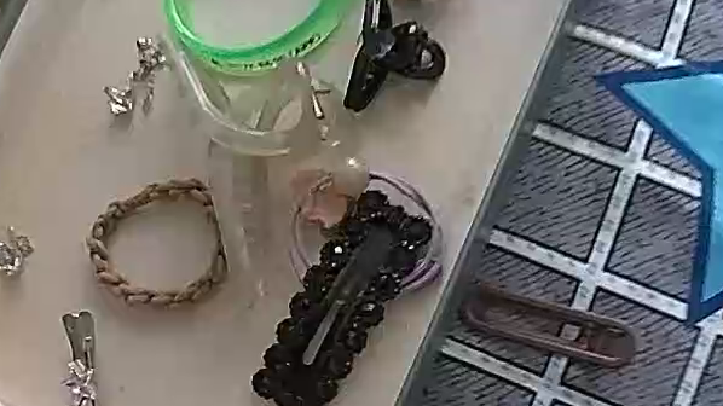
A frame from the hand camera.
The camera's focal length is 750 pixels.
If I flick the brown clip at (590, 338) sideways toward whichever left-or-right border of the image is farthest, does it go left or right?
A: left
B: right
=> A: left
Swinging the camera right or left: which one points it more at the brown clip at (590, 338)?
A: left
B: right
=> B: right
